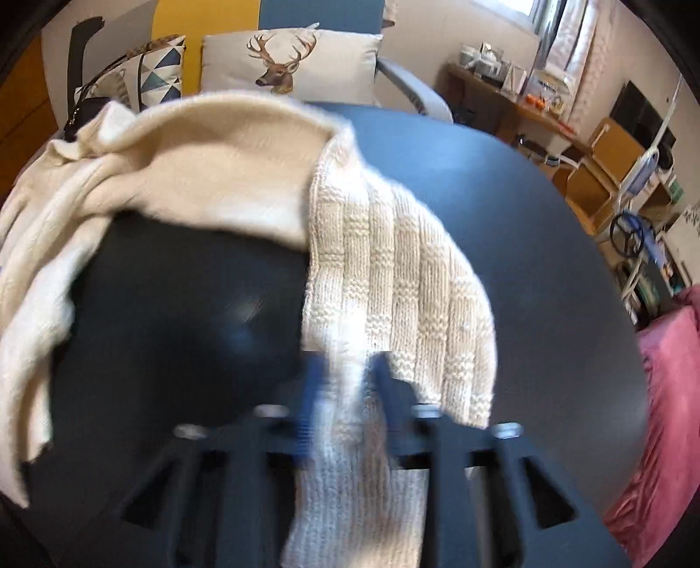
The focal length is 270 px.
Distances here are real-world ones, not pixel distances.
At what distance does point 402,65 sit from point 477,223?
1.092 meters

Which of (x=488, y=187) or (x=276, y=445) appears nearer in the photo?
(x=276, y=445)

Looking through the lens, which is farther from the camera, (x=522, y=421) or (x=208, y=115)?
(x=208, y=115)

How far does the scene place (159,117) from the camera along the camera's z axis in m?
0.147

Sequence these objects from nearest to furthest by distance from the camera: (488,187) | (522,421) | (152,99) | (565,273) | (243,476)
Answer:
(243,476) < (522,421) < (565,273) < (488,187) < (152,99)

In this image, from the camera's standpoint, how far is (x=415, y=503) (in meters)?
0.090

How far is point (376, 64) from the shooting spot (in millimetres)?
598

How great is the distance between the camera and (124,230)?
0.158 meters

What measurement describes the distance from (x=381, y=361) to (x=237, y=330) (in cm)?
7.9

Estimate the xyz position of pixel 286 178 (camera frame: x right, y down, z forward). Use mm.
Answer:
(-44, -86, 188)

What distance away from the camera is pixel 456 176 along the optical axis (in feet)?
0.827

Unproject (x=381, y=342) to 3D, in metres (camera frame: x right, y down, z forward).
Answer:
(0.018, 0.025, 0.130)

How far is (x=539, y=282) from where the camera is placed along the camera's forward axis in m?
0.189

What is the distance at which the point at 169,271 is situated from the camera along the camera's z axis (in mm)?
146

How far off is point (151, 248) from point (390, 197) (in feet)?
0.547

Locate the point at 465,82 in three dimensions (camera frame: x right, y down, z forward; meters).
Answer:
(0.499, -0.864, 0.768)

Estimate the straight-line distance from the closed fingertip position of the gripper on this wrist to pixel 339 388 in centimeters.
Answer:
1.4

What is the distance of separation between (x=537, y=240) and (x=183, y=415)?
0.320m

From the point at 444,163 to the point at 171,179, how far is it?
27.5 cm

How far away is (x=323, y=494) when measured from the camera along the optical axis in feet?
0.317

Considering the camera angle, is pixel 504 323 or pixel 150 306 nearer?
pixel 150 306

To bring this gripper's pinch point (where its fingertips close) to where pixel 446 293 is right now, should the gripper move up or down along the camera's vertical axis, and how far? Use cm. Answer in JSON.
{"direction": "up", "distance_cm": 3.6}

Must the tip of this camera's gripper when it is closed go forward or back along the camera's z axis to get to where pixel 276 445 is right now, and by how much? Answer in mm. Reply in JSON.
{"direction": "back", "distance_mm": 67}

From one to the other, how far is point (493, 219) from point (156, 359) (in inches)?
11.38

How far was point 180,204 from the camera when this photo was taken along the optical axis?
0.551ft

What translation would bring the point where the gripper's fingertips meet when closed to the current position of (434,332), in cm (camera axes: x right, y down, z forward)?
(4.4, -1.6, 0.1)

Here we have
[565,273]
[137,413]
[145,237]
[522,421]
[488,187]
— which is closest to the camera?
[137,413]
